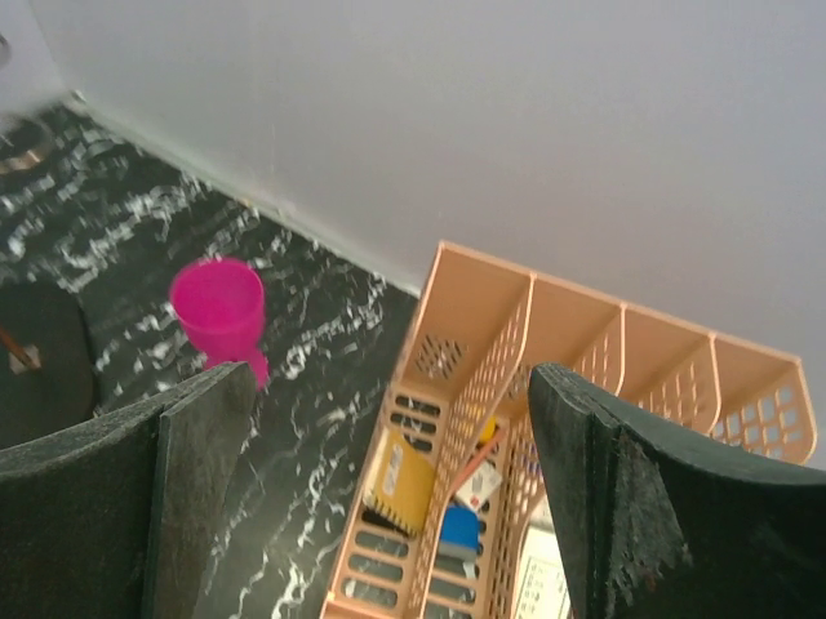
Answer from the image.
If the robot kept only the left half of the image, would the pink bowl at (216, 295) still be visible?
Yes
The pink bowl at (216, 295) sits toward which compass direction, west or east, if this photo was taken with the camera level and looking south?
East
